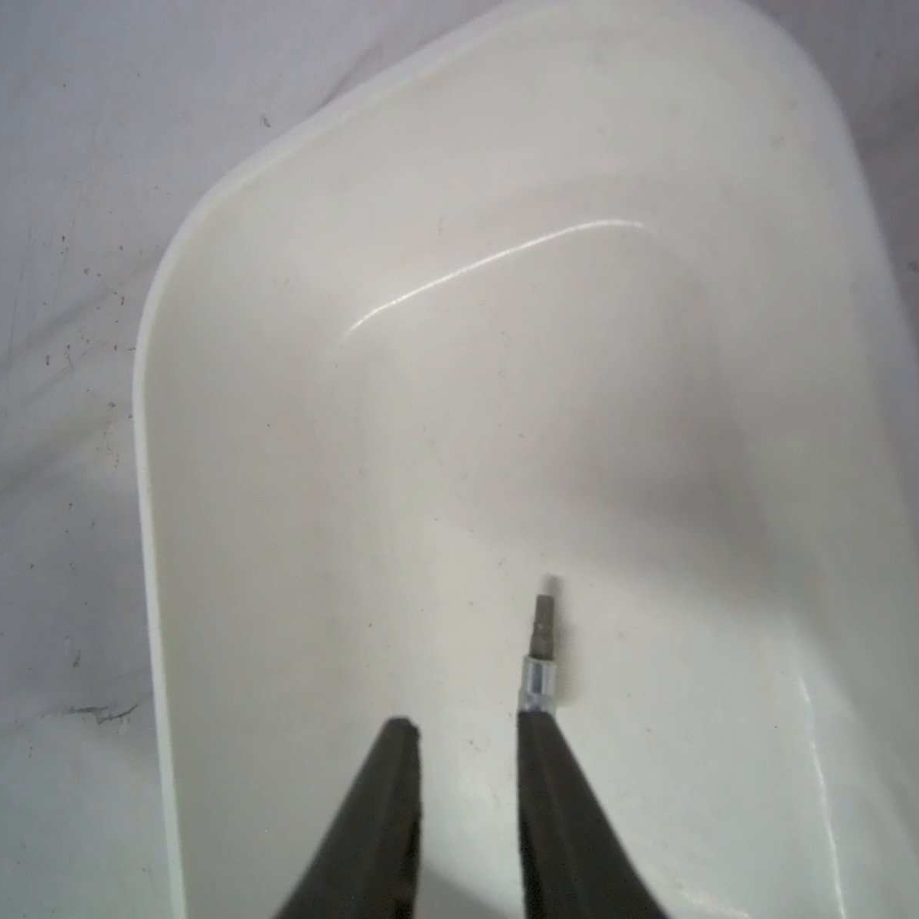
Query: To point the jaws dead-on at the plain white plastic storage box at (527, 333), how much should they move horizontally and vertically in the end effector's frame, in mm?
Result: Right: 18 mm, then up: 47 mm.
Query: How far is the plain white plastic storage box at (527, 333) from me, looking through this camera, in mm?
Result: 157 mm.
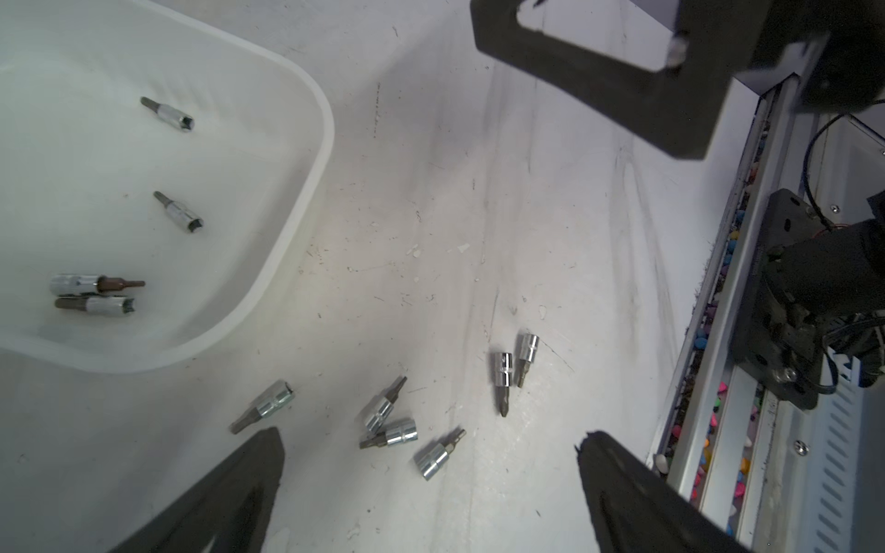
Query: To point the jaws dead-on at the plain white plastic storage box at (90, 152), how much should they move horizontally and vertically in the end effector's frame, in mm?
Result: Left: 219 mm, then up: 63 mm.
Query: How far is the plain white plastic storage box at (90, 152) from me, looking through this camera, in mm?
Result: 197 mm.
